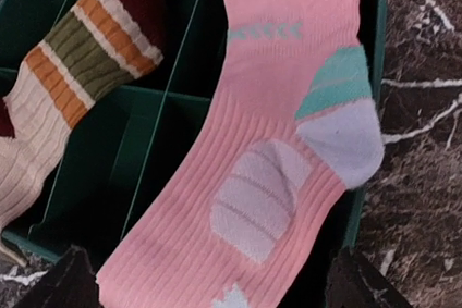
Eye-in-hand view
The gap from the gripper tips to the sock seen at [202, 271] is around 0.097 m.
